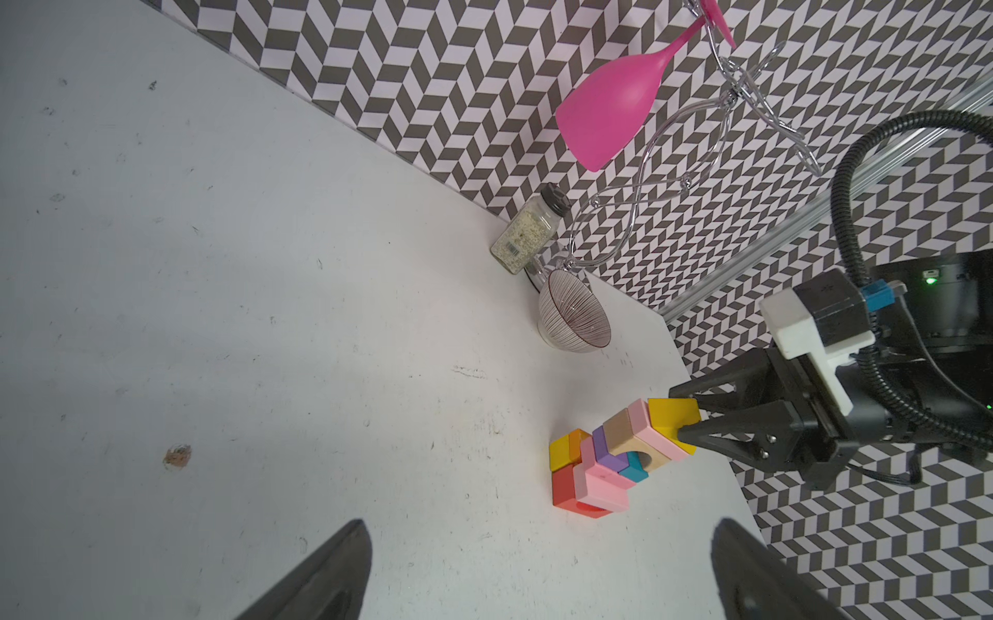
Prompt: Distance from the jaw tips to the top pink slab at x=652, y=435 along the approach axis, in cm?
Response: Around 16.4 centimetres.

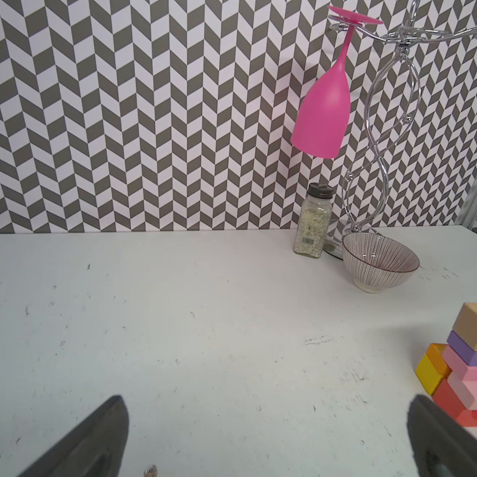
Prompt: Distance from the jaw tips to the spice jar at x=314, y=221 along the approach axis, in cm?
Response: Around 38.4 centimetres.

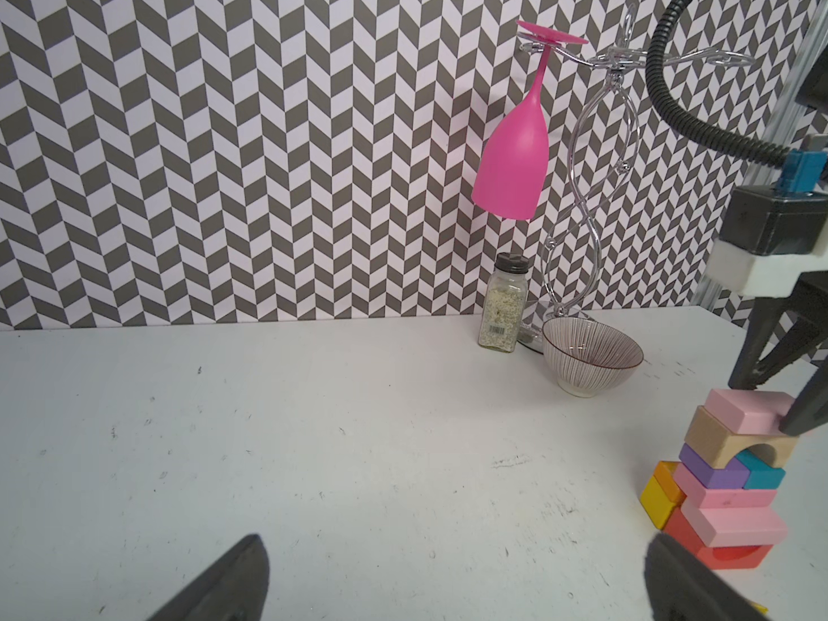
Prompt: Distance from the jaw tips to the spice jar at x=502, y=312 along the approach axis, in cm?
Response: Around 38.5 centimetres.

